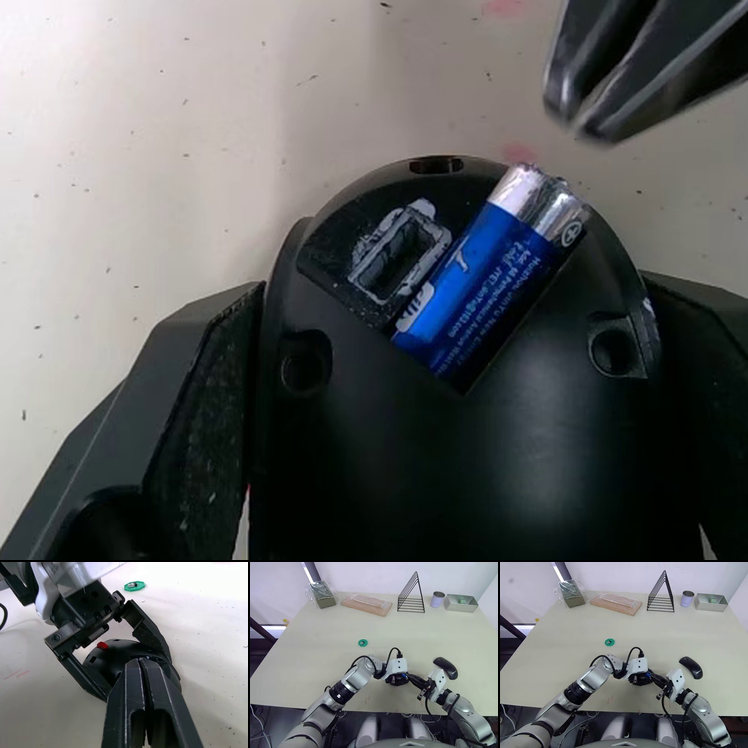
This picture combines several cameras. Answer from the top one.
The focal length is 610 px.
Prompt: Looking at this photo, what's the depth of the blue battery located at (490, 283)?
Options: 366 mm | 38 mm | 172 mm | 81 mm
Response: 81 mm

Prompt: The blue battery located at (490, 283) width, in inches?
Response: 0.5 in.

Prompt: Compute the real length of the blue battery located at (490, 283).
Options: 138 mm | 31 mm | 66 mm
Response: 31 mm

